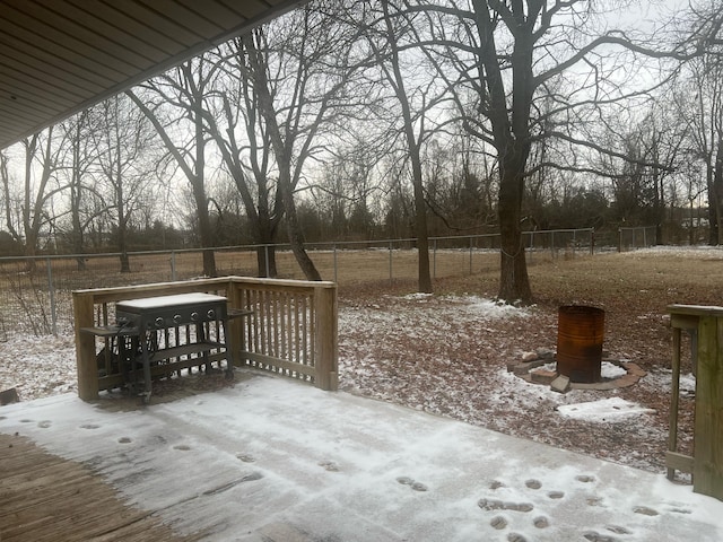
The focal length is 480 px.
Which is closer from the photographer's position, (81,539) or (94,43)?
(81,539)

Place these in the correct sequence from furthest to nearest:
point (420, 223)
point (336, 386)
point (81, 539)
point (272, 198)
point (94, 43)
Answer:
point (272, 198) > point (420, 223) > point (336, 386) > point (94, 43) > point (81, 539)

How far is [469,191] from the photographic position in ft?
47.9

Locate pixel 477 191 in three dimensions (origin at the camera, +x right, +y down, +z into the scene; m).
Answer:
(3.34, -2.30, 13.87)

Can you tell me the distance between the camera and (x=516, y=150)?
9844 mm

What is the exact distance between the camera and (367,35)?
8.13m

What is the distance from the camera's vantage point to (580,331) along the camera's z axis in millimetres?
5273

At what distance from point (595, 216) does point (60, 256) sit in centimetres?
3420

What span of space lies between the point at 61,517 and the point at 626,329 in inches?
324

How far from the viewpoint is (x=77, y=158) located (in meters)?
22.4

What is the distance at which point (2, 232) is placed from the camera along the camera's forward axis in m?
27.2

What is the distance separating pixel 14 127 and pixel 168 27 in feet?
11.1

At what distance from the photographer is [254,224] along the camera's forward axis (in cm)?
1844

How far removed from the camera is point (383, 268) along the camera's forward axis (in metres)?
18.8

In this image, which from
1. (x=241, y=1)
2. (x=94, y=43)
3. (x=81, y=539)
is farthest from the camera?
(x=94, y=43)

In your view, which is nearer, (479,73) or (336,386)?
(336,386)

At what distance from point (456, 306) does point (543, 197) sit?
88.2 feet

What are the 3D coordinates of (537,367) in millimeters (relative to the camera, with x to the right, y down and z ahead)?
(2143, 1178, 5859)

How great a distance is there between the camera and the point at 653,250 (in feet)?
96.5

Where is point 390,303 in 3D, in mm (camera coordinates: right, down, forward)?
(700, 782, 11672)

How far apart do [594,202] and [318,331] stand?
34.4 meters

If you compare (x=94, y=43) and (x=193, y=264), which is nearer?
(x=94, y=43)

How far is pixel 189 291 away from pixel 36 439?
6.89ft
